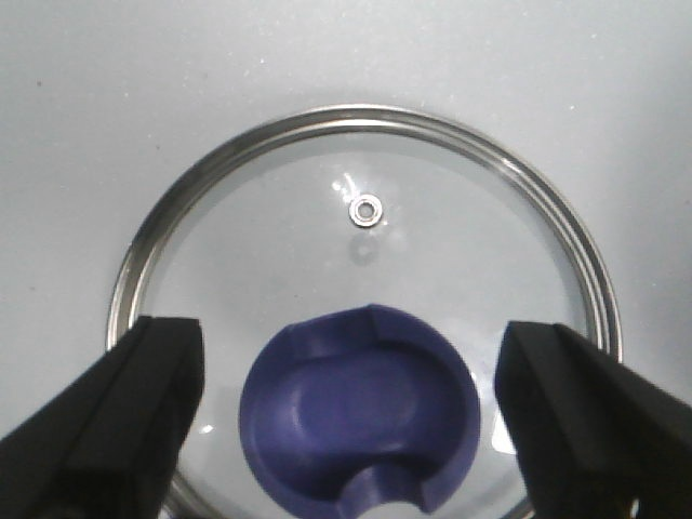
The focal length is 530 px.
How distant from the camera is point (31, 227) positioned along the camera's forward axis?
0.621 feet

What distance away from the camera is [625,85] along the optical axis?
178 mm

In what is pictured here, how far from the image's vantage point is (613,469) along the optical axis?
72 millimetres

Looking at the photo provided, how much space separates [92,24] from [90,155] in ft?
0.145

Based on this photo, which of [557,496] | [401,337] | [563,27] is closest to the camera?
[557,496]

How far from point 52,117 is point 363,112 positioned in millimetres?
108

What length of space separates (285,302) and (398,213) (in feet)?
0.167

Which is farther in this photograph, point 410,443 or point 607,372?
point 410,443

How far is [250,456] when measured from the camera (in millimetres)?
134

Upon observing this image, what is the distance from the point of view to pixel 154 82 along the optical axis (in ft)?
0.600

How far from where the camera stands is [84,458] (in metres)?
0.069

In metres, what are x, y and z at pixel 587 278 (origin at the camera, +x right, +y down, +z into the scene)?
(0.080, 0.014, 0.178)

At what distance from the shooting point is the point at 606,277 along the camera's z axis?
6.86 inches

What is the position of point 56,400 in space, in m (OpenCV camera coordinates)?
(-0.043, 0.024, 0.079)

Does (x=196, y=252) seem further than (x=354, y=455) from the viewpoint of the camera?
Yes

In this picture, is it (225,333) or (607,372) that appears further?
(225,333)

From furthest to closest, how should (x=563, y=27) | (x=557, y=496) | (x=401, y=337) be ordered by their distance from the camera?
(x=563, y=27) → (x=401, y=337) → (x=557, y=496)

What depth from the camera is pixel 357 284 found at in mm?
188

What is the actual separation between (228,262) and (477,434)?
0.101m

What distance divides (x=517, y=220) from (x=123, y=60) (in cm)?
14.5

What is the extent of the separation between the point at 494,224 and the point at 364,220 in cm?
4.6

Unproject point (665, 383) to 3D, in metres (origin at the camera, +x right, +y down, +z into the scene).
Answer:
(0.112, 0.052, 0.187)

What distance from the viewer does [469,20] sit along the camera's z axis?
178mm
